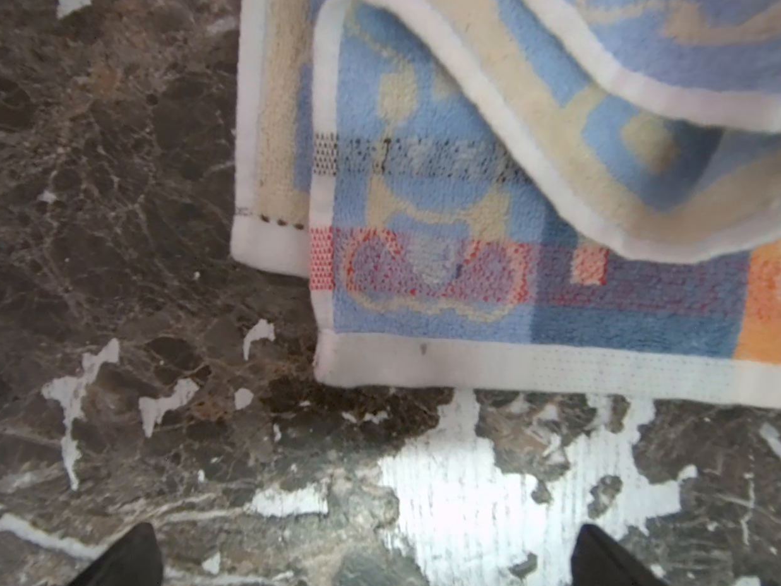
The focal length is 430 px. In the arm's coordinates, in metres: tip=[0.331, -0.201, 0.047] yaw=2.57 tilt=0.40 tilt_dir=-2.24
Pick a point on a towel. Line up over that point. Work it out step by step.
Towel: pixel (569, 137)
Going straight down, the gripper lands at: (352, 471)
Offset right in the image: about 0.059 m
Offset up in the image: about 0.091 m
Image right, in the arm's axes = (cos(yaw), sin(yaw)) = (cos(2.57), sin(2.57)) = (-0.841, 0.541)
Image up, in the arm's axes = (-sin(yaw), cos(yaw)) = (-0.541, -0.841)
Move = offset right * image right + offset up * image up = 0.059 * (-0.841, 0.541) + 0.091 * (-0.541, -0.841) = (-0.099, -0.045) m
Target = tip + move = (0.331, -0.201) + (-0.099, -0.045) = (0.232, -0.246) m
Distance to move = sqrt((-0.099)^2 + (-0.045)^2) = 0.109 m
Lined up before the move (within 0.02 m)? 0.109 >= 0.02, so no
